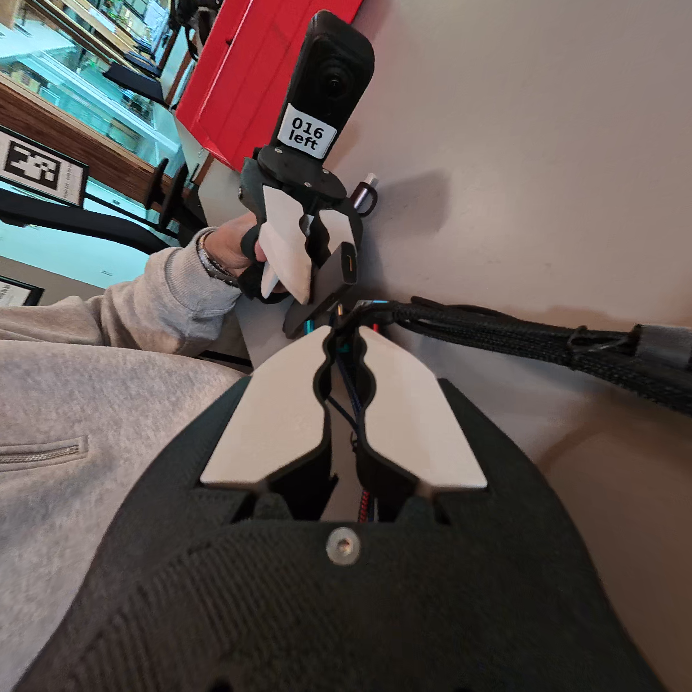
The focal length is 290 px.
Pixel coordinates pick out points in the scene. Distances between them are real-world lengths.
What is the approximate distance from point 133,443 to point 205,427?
23.4 centimetres

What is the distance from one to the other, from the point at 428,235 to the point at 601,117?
0.102 meters

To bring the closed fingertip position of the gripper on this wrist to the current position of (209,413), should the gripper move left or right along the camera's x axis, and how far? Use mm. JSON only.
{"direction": "left", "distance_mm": 38}

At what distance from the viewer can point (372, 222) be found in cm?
24.8

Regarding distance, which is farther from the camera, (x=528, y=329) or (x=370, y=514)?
(x=370, y=514)

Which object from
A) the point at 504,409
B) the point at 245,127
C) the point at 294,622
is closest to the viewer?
the point at 294,622

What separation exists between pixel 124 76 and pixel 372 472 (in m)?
2.673

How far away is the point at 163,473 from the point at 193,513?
1.4 centimetres

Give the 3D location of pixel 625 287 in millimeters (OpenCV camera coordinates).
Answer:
(123, -26, 128)

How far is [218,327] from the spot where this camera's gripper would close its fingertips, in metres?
0.290

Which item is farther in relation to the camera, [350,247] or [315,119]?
[315,119]

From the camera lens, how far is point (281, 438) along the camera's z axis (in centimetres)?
7.5

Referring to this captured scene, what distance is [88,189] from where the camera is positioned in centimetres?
418.4

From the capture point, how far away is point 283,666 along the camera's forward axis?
0.038 m

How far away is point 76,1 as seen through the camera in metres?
3.835

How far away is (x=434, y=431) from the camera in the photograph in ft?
0.254

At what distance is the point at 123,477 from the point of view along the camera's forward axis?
0.233 metres

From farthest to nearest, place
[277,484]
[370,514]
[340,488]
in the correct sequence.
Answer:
[340,488] → [370,514] → [277,484]

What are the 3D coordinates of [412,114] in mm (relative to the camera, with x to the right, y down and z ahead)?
(57, -200, 251)

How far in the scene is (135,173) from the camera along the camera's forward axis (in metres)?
1.499

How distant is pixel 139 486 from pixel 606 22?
303mm

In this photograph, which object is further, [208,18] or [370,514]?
[208,18]

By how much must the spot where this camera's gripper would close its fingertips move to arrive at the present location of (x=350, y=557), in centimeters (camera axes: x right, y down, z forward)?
(0.1, 4.6, -9.2)

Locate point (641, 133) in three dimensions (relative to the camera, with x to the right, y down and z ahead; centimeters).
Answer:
(14.1, -10.1, 13.9)

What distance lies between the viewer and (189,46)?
93.9cm

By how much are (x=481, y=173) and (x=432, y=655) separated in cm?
23.0

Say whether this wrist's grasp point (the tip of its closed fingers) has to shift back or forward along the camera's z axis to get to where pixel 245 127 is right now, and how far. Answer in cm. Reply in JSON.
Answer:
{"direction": "forward", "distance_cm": 21.7}
